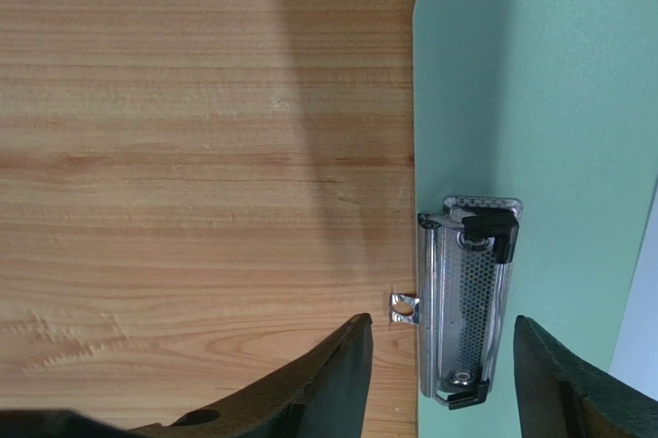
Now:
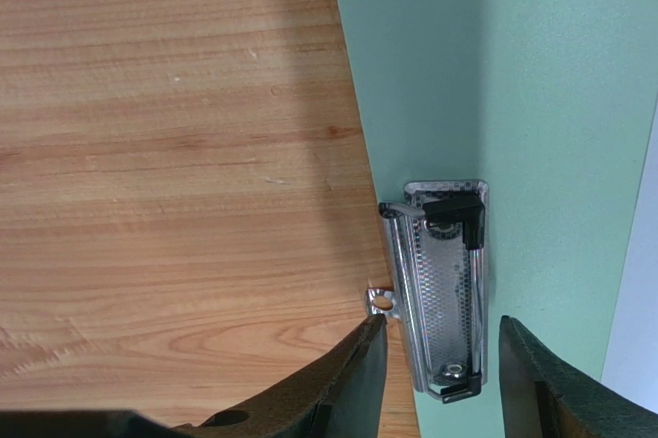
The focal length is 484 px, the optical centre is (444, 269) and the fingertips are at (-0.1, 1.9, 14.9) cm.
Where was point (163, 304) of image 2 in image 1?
[210, 306]
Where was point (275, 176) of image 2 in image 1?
[348, 195]
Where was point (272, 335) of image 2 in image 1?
[311, 342]
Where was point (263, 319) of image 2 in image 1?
[305, 326]
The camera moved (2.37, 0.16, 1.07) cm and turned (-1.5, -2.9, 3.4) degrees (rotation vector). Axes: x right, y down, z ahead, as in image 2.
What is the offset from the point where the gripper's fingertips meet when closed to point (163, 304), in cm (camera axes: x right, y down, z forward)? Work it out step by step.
Match in image 1: (210, 306)
Lens distortion: small
Without the rotation = (210, 306) rotated by (1.5, 2.9, -3.4) degrees = (242, 305)
Shift in x = 242 - 163 = 79 px
Pixels from centre = 242 - 444 = -202 px
Depth = (focal length × move right - pixels from centre × move ahead) / shift = (484 × 2.37 - (-202) × 1.07) / 79 = (1147.08 - (-216.14)) / 79 = 1363.22 / 79 = 17.3 cm
Right of the camera ≈ -10.2 cm
Down from the camera ≈ 1.3 cm
Offset = (right, down, depth) - fingertips = (-10.2, 1.3, 17.3) - (-0.1, 1.9, 14.9) = (-10.1, -0.6, 2.4) cm
Would closing now pinch that exact spot? no
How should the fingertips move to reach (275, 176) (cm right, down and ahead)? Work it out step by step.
Match in image 1: (348, 195)
Lens distortion: small
Without the rotation = (348, 195) rotated by (1.5, 2.9, -3.4) degrees = (368, 188)
Shift in x = 368 - 275 = 93 px
Pixels from centre = 368 - 444 = -76 px
Depth = (focal length × move right - pixels from centre × move ahead) / shift = (484 × 2.37 - (-76) × 1.07) / 93 = (1147.08 - (-81.32)) / 93 = 1228.4 / 93 = 13.2 cm
Right of the camera = (x - centre x) × depth / focal length = (275 - 444) × 13.2 / 484 = -4.6 cm
Down from the camera = (y - centre y) × depth / focal length = (176 - 269) × 13.2 / 484 = -2.5 cm
Offset = (right, down, depth) - fingertips = (-4.6, -2.5, 13.2) - (-0.1, 1.9, 14.9) = (-4.5, -4.4, -1.7) cm
Would closing now pinch that exact spot? no
